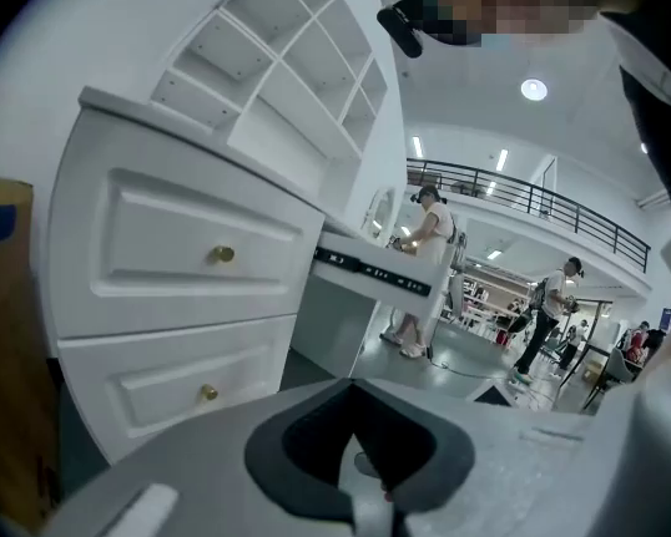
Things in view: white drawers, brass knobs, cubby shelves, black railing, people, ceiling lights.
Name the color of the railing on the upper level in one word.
Black
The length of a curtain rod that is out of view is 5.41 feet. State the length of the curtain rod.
5.41 feet
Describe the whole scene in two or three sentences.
A white cabinet with brass-knobbed drawers stands on the left, with one drawer pulled open and empty cubby shelves above it. Behind it is a bright, white two-level room with a black-railed balcony, where several people stand or sit among tables and equipment. A dark gripper is in the foreground at the bottom.
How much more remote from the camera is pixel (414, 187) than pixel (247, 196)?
Pixel (414, 187) is farther by 126.9 in.
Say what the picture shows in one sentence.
A wide-angle view from a gripper shows a white cabinet with an open drawer in a large, bright room where people are standing and working.
